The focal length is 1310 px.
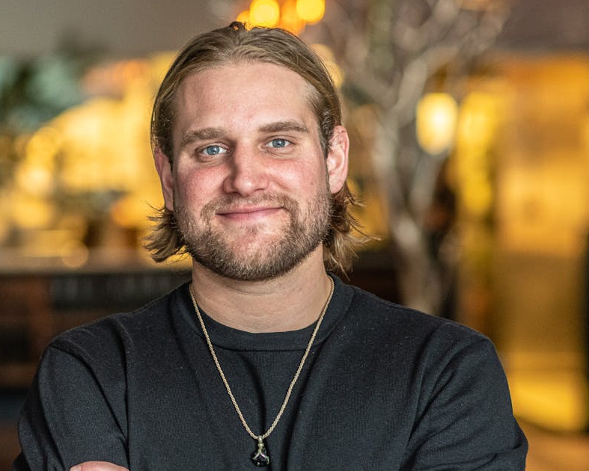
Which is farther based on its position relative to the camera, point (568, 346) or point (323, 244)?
point (568, 346)

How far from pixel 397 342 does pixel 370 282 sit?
25.7 ft

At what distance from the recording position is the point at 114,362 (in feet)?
5.71

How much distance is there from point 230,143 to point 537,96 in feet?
31.9

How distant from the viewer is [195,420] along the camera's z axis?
5.54 feet

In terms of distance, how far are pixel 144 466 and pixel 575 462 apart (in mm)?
2818

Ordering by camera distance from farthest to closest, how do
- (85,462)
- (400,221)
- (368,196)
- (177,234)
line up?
(368,196), (400,221), (177,234), (85,462)

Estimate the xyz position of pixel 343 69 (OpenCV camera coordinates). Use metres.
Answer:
(0.20, -0.66, 5.21)

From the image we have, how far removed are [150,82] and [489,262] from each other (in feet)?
11.7

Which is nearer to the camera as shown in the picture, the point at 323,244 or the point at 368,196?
the point at 323,244

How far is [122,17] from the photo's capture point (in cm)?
1081

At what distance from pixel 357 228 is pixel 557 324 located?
30.0 ft

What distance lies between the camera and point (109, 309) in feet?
30.8

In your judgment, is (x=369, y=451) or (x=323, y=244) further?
(x=323, y=244)

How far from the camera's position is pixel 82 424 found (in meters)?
1.67

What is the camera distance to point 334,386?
1.71 m

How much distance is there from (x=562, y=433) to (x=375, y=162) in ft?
16.2

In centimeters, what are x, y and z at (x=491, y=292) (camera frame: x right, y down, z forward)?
(180, 52, 1200)

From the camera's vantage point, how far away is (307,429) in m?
1.67

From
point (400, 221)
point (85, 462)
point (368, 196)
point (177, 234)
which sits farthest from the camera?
point (368, 196)

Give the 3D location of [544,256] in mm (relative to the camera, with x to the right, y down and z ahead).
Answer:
(2103, 174, 11048)

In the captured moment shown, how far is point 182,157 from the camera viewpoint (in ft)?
5.72

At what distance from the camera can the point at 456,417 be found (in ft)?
5.50
